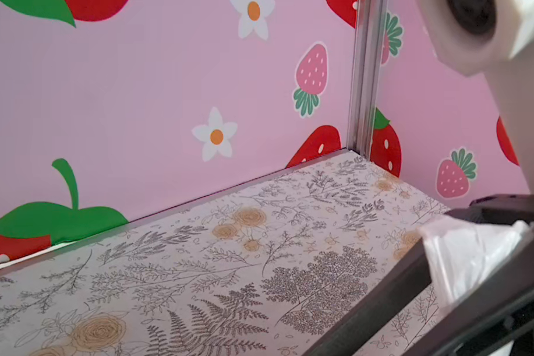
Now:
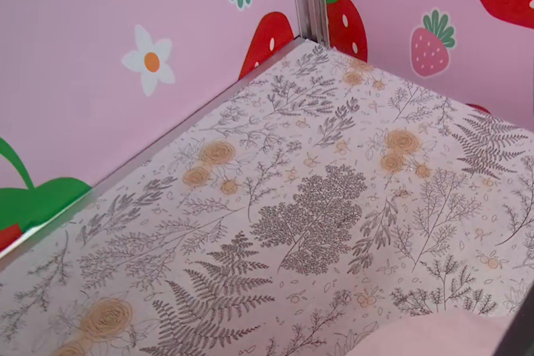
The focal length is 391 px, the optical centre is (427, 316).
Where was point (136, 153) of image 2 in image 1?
[178, 203]
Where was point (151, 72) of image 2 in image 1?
[213, 144]
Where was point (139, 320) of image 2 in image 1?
[129, 339]
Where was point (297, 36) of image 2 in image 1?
[343, 147]
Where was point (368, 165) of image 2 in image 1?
[382, 253]
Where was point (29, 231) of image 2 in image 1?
[58, 244]
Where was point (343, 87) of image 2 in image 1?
[373, 190]
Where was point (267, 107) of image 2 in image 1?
[304, 191]
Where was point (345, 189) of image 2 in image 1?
[357, 267]
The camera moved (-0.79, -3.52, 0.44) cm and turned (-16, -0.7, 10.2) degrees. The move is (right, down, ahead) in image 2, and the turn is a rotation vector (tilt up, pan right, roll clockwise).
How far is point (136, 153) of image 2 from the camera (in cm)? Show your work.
Match in image 1: (178, 203)
Lens distortion: small, but non-square pixels can throw off triangulation
Depth: about 46.8 cm
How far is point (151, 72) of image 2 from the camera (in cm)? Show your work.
Match in image 1: (213, 144)
Lens distortion: small, but non-square pixels can throw off triangulation
Depth: about 44.8 cm
